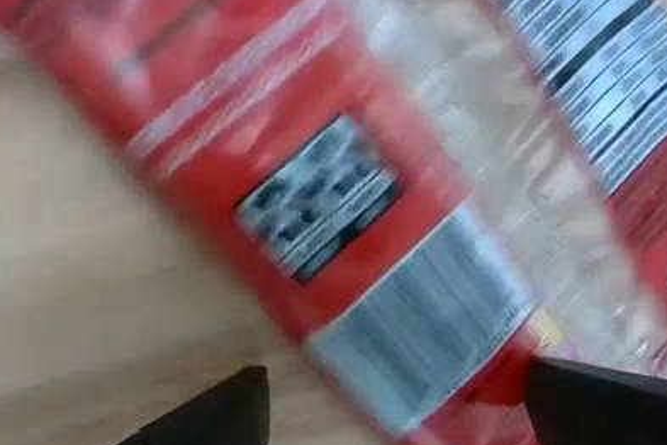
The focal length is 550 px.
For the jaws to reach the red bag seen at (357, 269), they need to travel 0.01 metres to the left, 0.03 metres up and 0.01 metres back.
